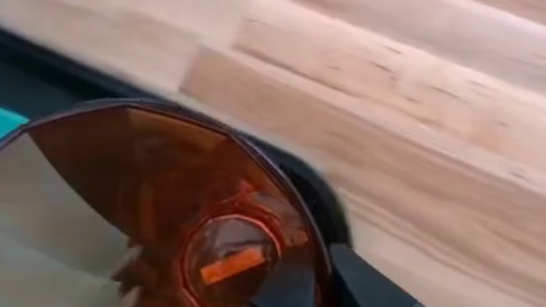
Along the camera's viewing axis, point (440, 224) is 11.1 inches out.
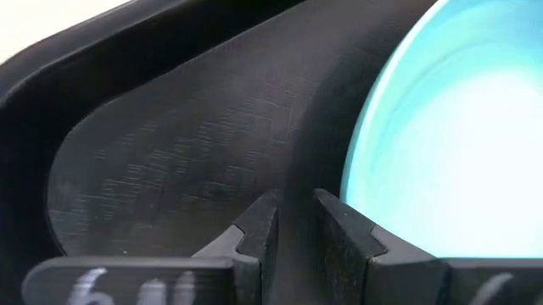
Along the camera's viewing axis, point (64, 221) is 4.4 inches out.
